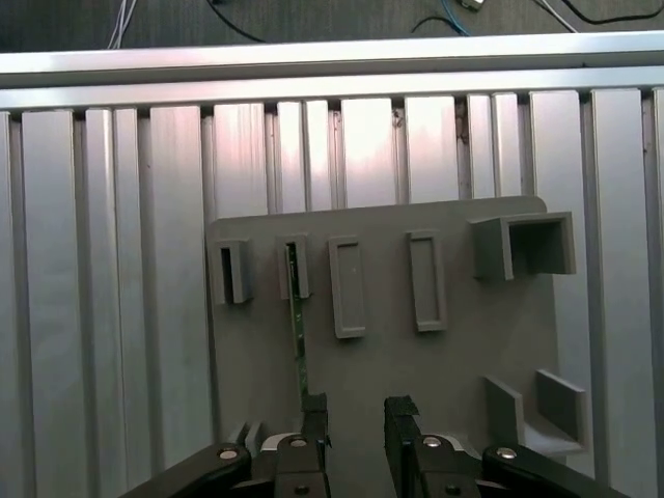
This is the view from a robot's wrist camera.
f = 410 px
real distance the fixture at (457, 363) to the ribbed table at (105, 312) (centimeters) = 21.8
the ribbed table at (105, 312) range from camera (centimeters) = 25.3
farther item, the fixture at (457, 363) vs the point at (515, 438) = fixture at (457, 363)
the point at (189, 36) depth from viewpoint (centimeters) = 108.4
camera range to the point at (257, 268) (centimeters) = 24.6
